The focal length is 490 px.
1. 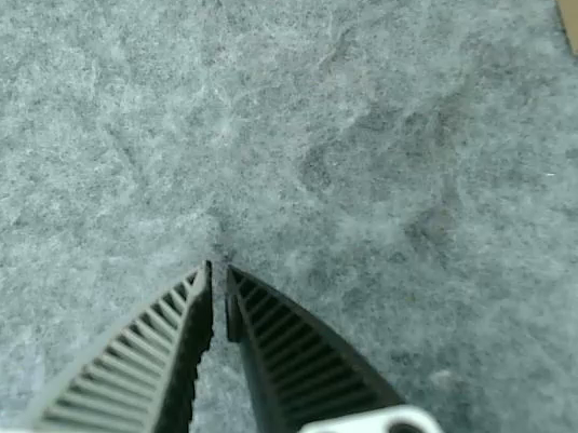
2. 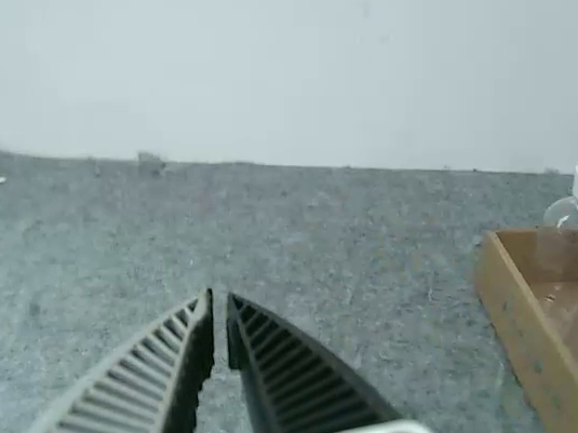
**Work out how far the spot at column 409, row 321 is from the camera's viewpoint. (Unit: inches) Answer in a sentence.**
From where the picture was taken, the spot at column 409, row 321 is about 13.7 in away.

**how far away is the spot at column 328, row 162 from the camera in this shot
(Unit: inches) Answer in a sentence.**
The depth of the spot at column 328, row 162 is 20.1 in.

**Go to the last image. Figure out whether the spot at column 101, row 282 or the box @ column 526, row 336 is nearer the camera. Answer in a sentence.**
Between the box @ column 526, row 336 and the spot at column 101, row 282, the one more in the foreground is the box @ column 526, row 336.

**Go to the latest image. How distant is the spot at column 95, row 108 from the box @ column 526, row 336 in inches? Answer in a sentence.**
Measured in 3D, the distance from the box @ column 526, row 336 to the spot at column 95, row 108 is 17.1 in.

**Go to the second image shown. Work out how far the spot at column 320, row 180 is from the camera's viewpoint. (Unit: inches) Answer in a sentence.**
The spot at column 320, row 180 appears at a camera distance of 19.3 in.

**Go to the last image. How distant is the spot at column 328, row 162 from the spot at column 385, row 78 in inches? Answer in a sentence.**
The spot at column 385, row 78 and the spot at column 328, row 162 are 4.0 in apart.

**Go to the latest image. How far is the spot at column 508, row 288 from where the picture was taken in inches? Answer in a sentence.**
Seen from the camera, the spot at column 508, row 288 lies at a depth of 12.6 in.

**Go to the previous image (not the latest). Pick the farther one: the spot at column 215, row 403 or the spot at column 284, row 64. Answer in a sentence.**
For the spot at column 215, row 403 versus the spot at column 284, row 64, the deeper object is the spot at column 284, row 64.

